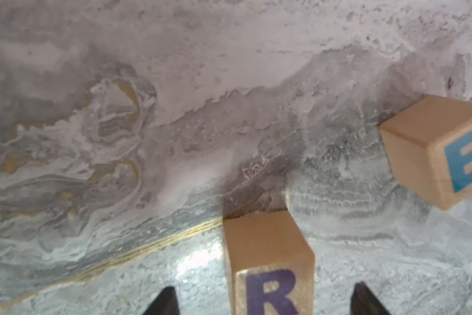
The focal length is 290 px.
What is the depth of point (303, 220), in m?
0.132
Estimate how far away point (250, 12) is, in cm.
10.5
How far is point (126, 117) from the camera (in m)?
0.104
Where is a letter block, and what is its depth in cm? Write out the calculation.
Location: (270, 258)
Edge pixels: (227, 279), (314, 267)
Apparent size = sqrt((314 - 227)^2 + (279 - 267)^2) = 88 px
True size ≈ 3.1 cm
Depth = focal length * true size / apparent size = 290 * 3.1 / 88 = 10.2 cm
